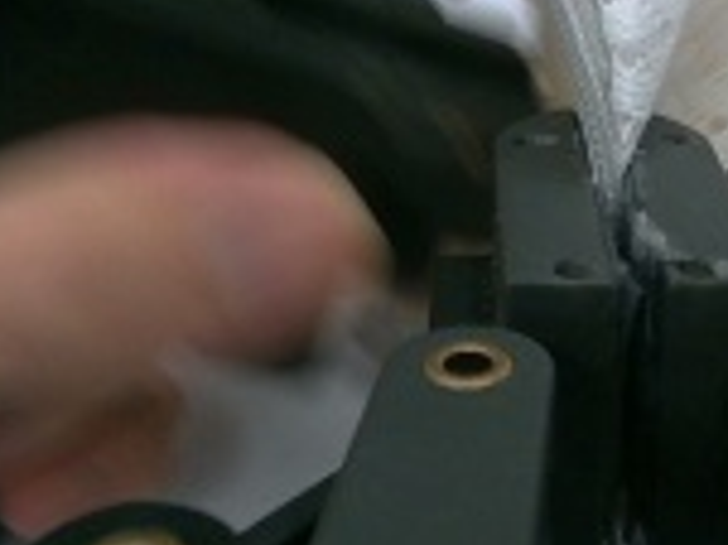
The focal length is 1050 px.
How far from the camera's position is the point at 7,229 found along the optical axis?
3.72 inches

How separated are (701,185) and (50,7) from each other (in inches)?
2.62

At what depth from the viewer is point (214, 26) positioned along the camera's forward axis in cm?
10.0

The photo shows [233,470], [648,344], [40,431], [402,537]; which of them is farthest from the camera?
[233,470]

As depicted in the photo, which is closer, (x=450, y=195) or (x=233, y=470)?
(x=450, y=195)

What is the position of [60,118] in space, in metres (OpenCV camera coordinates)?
(-0.027, -0.014, 0.100)

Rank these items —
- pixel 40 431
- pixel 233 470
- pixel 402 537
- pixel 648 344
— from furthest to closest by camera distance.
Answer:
1. pixel 233 470
2. pixel 40 431
3. pixel 648 344
4. pixel 402 537

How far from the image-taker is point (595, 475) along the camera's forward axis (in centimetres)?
9.9

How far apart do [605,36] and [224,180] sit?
2.11 inches

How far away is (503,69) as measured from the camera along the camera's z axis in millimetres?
165

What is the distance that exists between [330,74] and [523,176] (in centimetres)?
2.5

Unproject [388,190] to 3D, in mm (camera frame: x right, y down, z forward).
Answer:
(3, -9, 111)

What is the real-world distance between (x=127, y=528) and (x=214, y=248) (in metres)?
0.028

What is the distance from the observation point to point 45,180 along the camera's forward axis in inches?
3.82

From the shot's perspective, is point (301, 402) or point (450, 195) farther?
point (301, 402)

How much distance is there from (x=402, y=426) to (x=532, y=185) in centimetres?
4.1

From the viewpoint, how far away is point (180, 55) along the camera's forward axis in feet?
0.323

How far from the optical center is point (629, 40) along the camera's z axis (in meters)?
0.123

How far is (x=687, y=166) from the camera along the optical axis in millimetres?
114

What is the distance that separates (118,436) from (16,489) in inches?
0.70

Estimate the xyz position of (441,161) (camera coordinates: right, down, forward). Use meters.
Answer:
(0.008, -0.012, 0.112)

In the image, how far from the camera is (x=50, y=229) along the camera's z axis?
9.4 cm
